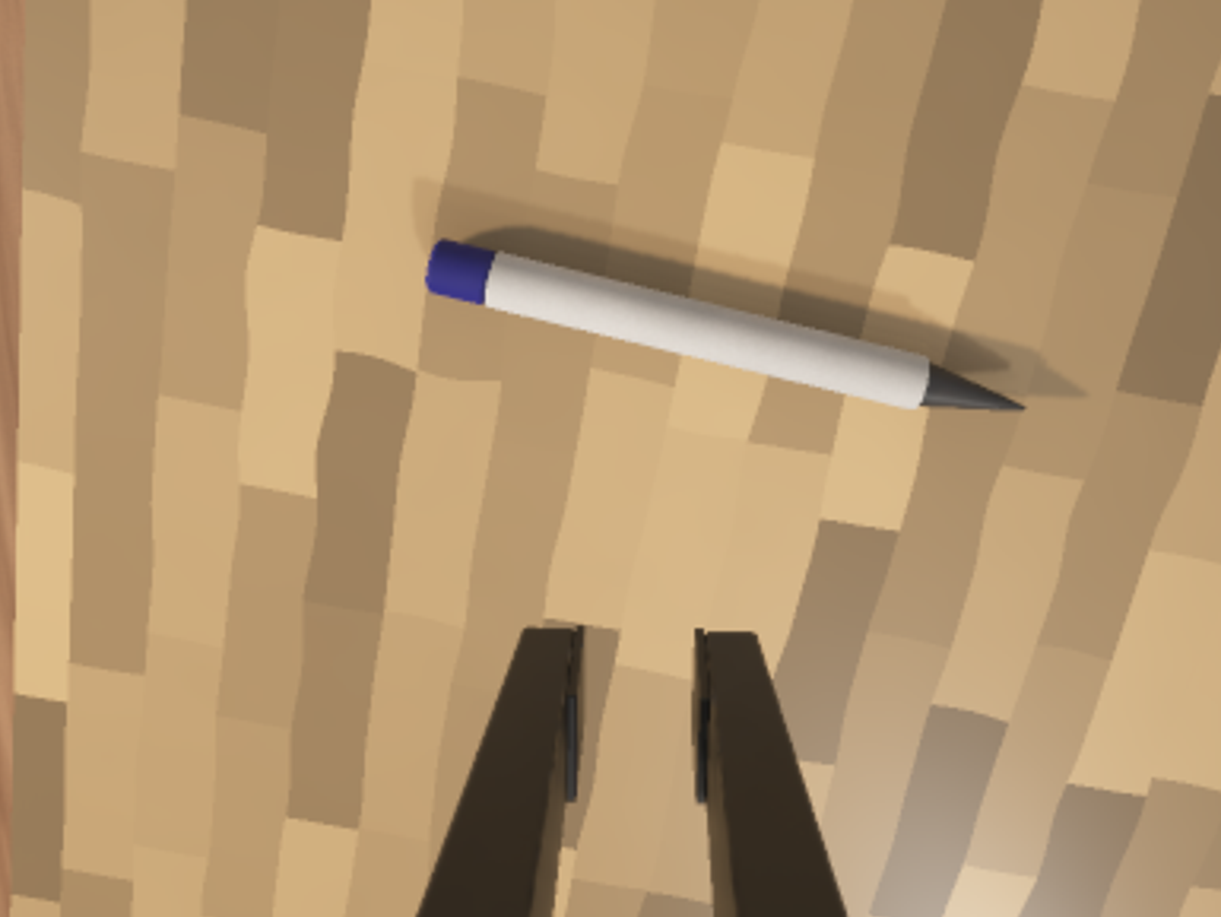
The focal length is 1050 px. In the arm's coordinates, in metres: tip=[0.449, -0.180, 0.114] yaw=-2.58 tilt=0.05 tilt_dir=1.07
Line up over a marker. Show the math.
Marker: pixel (702, 328)
Spot straight below the gripper: (667, 402)
Error right in the image ≈ 0.007 m
Error up in the image ≈ 0.020 m
Image right, in the arm's axes = (cos(yaw), sin(yaw)) = (cos(-2.58), sin(-2.58)) = (-0.846, -0.533)
Image up, in the arm's axes = (-sin(yaw), cos(yaw)) = (0.533, -0.846)
Move = error right × image right + error up × image up = 0.007 × (-0.846, -0.533) + 0.020 × (0.533, -0.846) = (0.005, -0.021) m
Goal = tip + move = (0.449, -0.180) + (0.005, -0.021) = (0.454, -0.201) m
Distance to move = √(0.005² + (-0.021)²) = 0.022 m
Lined up to begin with (within 0.02 m)? 0.022 ≥ 0.02, so no
